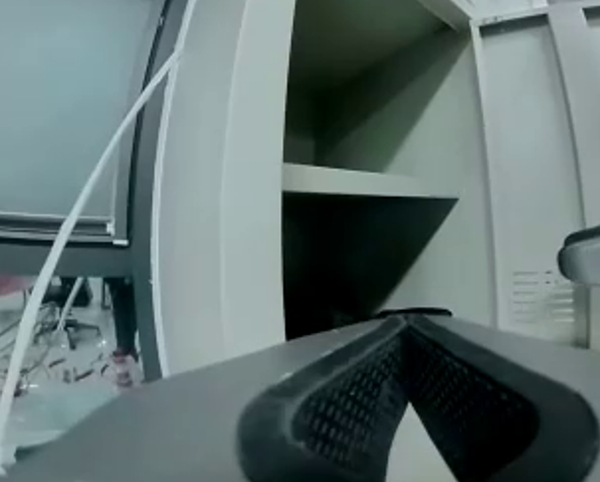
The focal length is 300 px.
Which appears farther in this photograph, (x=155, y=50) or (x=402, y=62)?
(x=155, y=50)

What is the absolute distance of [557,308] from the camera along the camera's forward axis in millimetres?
240

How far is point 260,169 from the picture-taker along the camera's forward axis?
0.475 feet

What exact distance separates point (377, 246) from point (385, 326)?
360 mm

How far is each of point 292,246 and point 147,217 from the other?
1.321 feet

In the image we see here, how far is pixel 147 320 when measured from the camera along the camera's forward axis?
792 mm

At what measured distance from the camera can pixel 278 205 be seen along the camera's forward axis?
150mm

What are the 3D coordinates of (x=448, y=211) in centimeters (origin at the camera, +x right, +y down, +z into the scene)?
(18.1, -3.1, 33.8)

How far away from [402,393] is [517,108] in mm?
313

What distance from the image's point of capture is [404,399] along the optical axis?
112 mm

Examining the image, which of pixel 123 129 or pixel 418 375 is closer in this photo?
pixel 418 375

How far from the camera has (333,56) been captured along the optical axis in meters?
0.42

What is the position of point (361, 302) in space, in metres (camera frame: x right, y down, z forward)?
(0.097, 0.103, 0.497)

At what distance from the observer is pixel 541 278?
0.25 metres

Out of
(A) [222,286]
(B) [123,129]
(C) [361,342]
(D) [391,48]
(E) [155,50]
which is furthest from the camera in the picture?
(E) [155,50]

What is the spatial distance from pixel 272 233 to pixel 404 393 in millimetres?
90

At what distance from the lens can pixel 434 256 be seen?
14.31 inches

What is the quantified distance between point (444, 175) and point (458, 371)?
315 millimetres

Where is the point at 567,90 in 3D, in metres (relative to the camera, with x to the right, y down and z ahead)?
(0.272, -0.146, 0.198)

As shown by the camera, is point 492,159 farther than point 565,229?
Yes

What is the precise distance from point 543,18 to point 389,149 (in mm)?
284

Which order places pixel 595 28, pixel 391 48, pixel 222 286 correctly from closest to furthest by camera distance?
pixel 222 286
pixel 595 28
pixel 391 48

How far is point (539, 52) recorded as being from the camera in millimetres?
213
